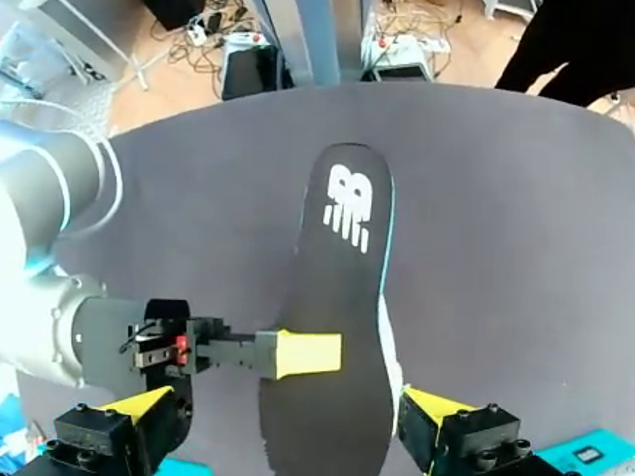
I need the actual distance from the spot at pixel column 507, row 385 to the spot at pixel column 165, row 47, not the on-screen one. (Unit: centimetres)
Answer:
224.5 cm
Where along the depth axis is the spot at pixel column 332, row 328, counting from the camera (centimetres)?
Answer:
18.0 cm
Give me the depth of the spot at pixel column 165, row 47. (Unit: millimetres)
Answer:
1530 mm
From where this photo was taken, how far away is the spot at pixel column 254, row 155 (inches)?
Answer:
18.8 in
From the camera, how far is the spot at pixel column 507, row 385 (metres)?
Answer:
0.372 m
